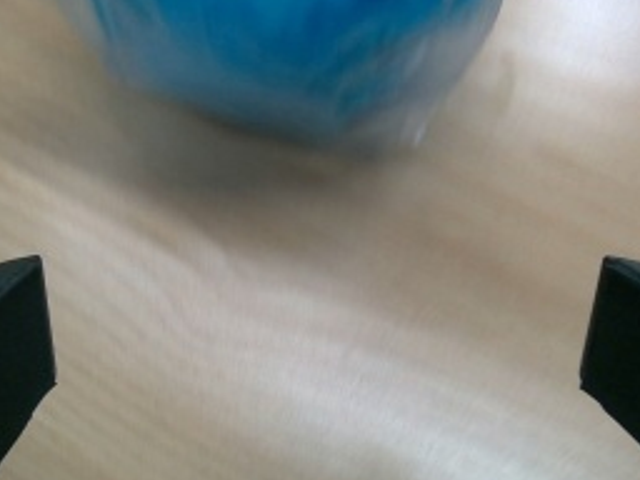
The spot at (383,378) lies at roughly 17.3 cm from the camera.
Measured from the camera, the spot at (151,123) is 21.3 cm away.
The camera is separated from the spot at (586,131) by 22.6 cm.
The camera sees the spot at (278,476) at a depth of 15.7 cm.
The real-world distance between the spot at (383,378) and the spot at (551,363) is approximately 5.4 cm.
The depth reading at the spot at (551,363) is 18.0 cm.
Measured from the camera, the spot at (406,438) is 16.5 cm away.
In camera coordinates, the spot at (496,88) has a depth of 23.4 cm.
